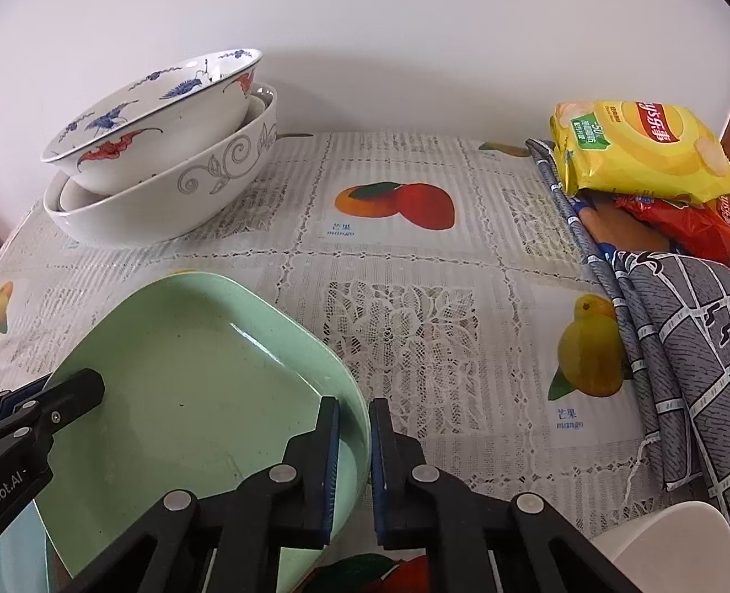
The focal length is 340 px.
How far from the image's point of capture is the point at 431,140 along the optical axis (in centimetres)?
30.1

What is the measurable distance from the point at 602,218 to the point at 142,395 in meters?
0.333

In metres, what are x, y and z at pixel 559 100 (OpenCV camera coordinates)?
(0.206, -0.211, 0.272)

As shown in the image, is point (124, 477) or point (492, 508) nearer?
point (492, 508)

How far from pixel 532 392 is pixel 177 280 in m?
0.185

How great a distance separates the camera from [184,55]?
24.1 centimetres

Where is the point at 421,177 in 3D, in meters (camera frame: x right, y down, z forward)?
(0.045, -0.095, 0.258)

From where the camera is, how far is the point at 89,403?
115 mm

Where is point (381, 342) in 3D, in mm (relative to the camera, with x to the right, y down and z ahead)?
(8, 23, 167)

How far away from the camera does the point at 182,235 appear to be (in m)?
0.222

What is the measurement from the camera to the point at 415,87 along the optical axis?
0.284m

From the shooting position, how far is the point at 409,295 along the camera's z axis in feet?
0.604

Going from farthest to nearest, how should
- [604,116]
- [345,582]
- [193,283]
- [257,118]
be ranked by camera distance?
[604,116]
[257,118]
[193,283]
[345,582]

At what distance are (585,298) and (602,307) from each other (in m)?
0.013

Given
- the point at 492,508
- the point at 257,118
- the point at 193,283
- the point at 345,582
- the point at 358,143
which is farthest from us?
the point at 358,143

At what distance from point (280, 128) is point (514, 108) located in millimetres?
244

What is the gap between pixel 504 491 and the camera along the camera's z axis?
0.122 metres

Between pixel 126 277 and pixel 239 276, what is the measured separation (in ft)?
0.306

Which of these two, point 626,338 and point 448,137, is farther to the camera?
point 448,137

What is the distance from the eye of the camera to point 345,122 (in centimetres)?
31.4

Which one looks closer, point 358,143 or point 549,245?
point 549,245

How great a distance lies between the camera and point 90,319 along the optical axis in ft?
0.570

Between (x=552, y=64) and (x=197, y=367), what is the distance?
39.5cm
